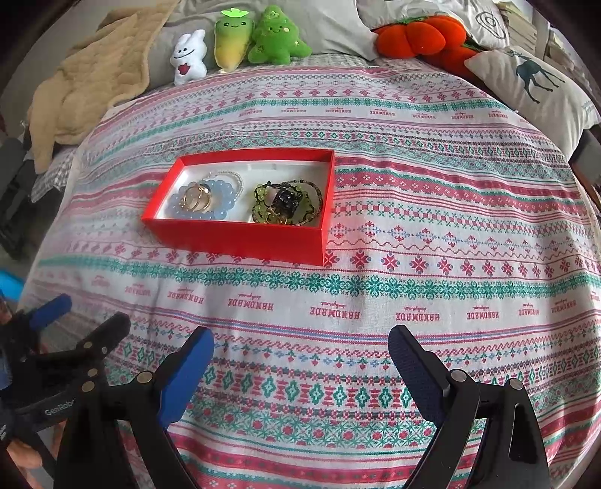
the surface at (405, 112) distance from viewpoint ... 288 millimetres
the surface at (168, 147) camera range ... 299 millimetres
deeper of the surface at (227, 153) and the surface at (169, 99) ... the surface at (169, 99)
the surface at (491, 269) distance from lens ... 179 millimetres
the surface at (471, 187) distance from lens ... 226 millimetres
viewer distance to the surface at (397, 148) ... 265 millimetres
